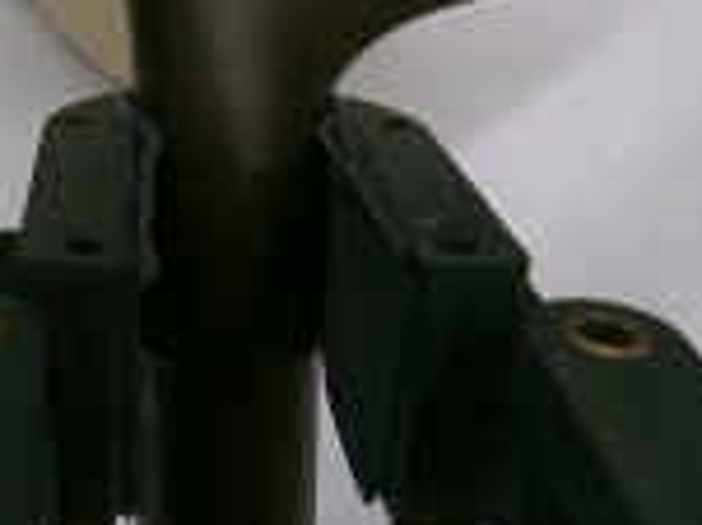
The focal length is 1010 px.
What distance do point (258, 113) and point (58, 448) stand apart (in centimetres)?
3.8

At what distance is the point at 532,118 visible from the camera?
0.238m

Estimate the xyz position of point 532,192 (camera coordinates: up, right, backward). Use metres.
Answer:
(0.015, 0.038, -0.227)

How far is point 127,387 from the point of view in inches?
3.10

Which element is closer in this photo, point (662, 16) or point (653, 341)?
point (653, 341)

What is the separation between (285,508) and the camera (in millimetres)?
103

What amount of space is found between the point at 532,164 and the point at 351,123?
0.134 m

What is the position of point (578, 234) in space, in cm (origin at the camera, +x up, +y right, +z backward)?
(0.6, 4.6, -22.3)

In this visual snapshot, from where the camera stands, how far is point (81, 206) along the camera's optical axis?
82 mm

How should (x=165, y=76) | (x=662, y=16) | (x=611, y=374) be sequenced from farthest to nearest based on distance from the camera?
(x=662, y=16), (x=165, y=76), (x=611, y=374)

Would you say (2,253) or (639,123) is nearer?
(2,253)

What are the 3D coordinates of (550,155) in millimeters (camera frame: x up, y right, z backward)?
(24, 43, -233)

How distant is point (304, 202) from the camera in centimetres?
10.2

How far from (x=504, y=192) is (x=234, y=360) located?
13.7 centimetres

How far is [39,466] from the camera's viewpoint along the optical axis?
0.197 feet

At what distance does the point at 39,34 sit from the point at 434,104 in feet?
0.311

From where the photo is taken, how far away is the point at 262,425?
0.101m

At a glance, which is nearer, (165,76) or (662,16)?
(165,76)

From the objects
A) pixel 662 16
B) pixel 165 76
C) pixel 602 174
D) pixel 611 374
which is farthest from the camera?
pixel 662 16

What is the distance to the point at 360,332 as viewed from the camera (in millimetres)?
91

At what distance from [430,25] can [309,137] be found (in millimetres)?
156

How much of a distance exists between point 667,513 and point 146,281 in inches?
1.69

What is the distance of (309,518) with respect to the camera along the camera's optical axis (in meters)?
0.106
